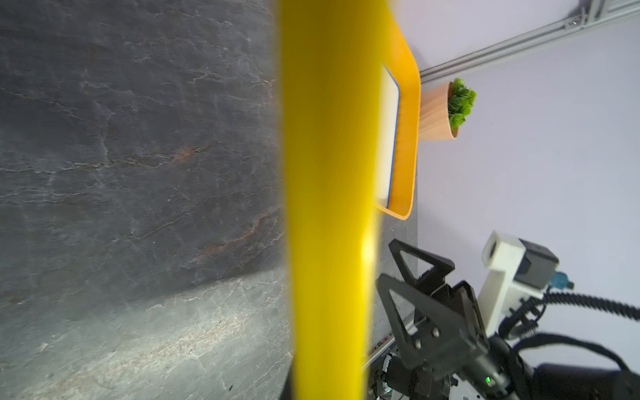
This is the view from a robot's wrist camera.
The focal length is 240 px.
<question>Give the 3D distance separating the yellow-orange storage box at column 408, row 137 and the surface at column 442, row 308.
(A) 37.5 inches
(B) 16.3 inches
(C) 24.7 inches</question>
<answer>(B) 16.3 inches</answer>
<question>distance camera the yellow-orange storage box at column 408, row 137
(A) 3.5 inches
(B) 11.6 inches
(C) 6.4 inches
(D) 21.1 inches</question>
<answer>(D) 21.1 inches</answer>
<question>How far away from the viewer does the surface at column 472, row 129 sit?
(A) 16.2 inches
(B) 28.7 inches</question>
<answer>(B) 28.7 inches</answer>
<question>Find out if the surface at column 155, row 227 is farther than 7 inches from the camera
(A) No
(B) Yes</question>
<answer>(B) Yes</answer>
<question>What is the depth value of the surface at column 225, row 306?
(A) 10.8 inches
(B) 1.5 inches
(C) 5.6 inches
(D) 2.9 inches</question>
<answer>(A) 10.8 inches</answer>
